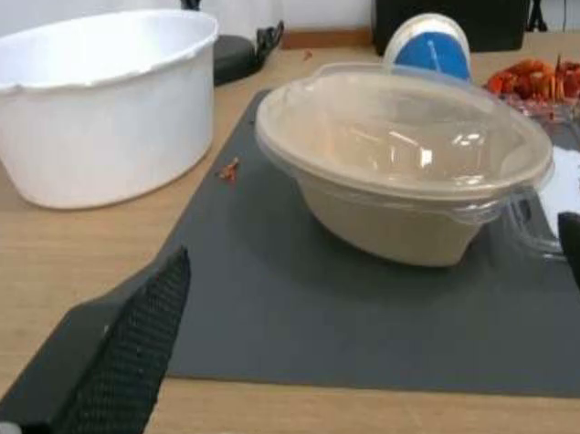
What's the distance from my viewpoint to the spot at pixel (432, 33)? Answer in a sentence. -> In camera coordinates, the spot at pixel (432, 33) has a depth of 40.3 cm.
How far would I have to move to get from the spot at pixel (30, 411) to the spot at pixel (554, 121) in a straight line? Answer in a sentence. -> From the spot at pixel (30, 411) to the spot at pixel (554, 121) it is 44.0 cm.
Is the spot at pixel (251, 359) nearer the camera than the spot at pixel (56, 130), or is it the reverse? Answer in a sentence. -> Between the spot at pixel (251, 359) and the spot at pixel (56, 130), the one that comes first in depth is the spot at pixel (251, 359).
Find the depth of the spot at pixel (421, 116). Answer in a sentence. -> Judging by eye, the spot at pixel (421, 116) is 31.6 cm from the camera.
